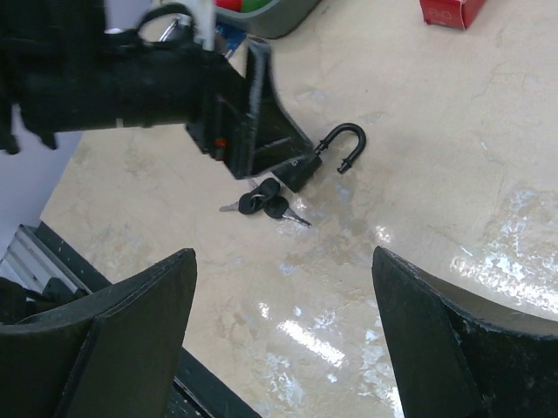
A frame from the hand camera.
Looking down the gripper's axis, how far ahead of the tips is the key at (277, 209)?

17.1 centimeters

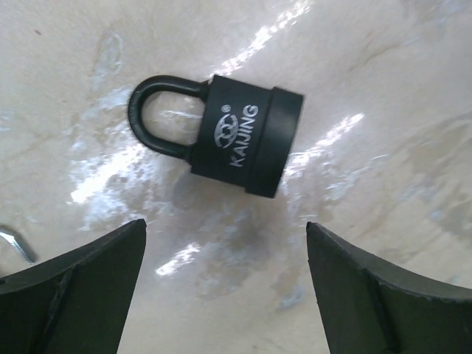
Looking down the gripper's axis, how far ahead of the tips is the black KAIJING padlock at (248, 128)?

3.3 centimeters

